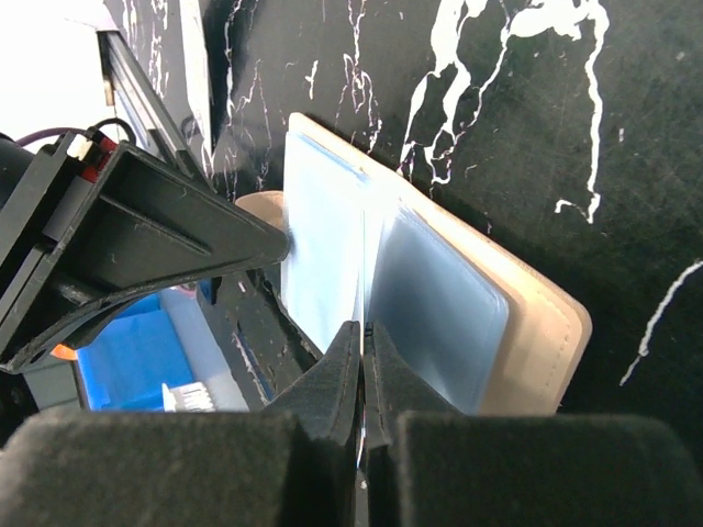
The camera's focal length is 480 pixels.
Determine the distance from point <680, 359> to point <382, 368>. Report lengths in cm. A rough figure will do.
~6 cm.
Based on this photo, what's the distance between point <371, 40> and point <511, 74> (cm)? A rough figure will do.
~6 cm.
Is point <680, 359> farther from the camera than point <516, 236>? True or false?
False.
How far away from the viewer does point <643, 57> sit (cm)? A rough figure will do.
~9 cm.
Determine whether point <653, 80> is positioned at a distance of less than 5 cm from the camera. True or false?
False.
